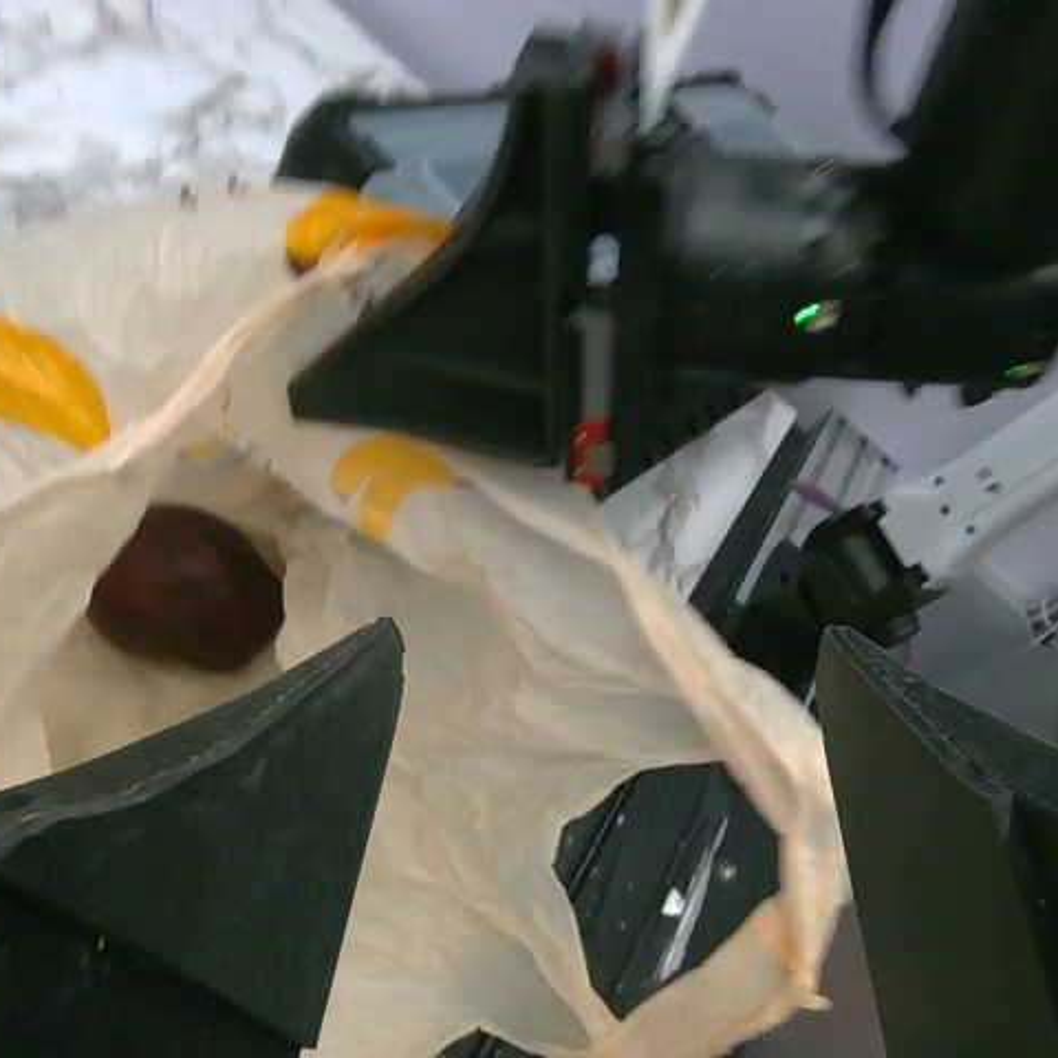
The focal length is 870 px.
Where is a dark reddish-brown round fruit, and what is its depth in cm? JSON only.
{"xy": [190, 596], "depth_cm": 38.4}
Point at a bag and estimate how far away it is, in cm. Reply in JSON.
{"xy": [117, 351], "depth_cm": 18.0}
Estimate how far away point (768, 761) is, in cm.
22.6
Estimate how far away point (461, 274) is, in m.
0.216
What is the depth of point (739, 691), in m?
0.232
